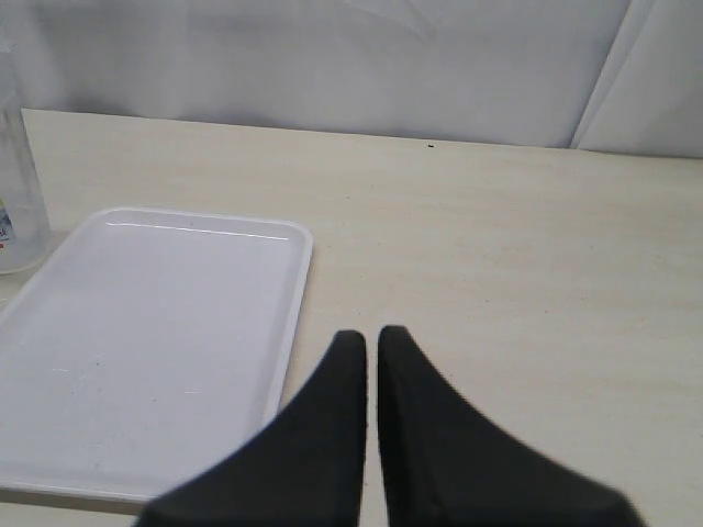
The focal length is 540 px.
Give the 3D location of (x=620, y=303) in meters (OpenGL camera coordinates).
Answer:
(0.217, -0.050, -0.440)

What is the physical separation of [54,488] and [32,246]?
214mm

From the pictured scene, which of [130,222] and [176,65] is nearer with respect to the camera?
[130,222]

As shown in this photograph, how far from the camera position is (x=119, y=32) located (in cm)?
63.2

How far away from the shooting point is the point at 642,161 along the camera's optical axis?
0.670 m

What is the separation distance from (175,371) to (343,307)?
12.8 centimetres

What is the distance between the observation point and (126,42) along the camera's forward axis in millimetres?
635

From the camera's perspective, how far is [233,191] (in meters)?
0.539

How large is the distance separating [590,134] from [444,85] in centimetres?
19.2

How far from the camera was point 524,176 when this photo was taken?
0.619m

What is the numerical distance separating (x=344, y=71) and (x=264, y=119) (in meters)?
0.118

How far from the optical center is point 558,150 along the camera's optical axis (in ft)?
2.243

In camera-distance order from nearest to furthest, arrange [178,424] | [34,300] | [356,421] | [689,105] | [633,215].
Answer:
[356,421] → [178,424] → [34,300] → [633,215] → [689,105]

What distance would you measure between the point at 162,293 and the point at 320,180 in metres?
0.227

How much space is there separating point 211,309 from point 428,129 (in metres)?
0.402

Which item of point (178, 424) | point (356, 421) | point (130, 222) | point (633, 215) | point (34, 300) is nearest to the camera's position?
point (356, 421)

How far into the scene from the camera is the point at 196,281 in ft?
1.374

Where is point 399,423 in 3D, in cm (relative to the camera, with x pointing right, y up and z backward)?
(0.7, -2.7, -8.0)

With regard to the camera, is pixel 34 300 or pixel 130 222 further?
pixel 130 222

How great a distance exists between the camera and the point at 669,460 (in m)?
0.323

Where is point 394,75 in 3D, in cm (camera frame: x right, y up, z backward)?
(5.3, 19.9, -64.8)

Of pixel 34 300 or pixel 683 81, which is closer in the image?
pixel 34 300

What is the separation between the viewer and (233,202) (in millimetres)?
521
